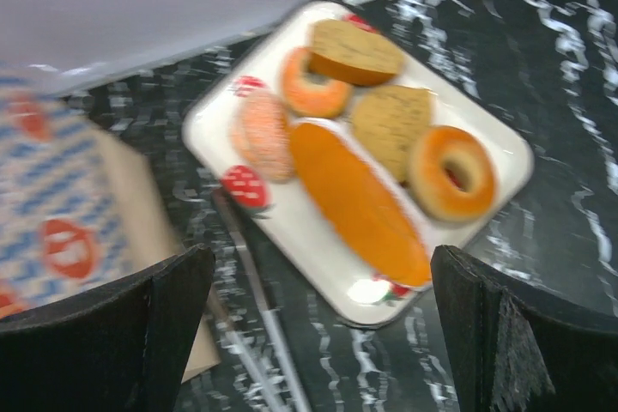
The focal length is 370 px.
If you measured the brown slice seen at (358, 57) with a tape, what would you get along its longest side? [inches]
Around 4.0 in
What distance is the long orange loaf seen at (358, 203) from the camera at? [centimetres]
Around 34.9 cm
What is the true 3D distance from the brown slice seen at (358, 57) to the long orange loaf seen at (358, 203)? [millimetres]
Around 166 mm
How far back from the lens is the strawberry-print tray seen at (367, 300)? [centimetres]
Around 37.6 cm
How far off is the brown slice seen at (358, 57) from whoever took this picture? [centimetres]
Around 40.0 cm
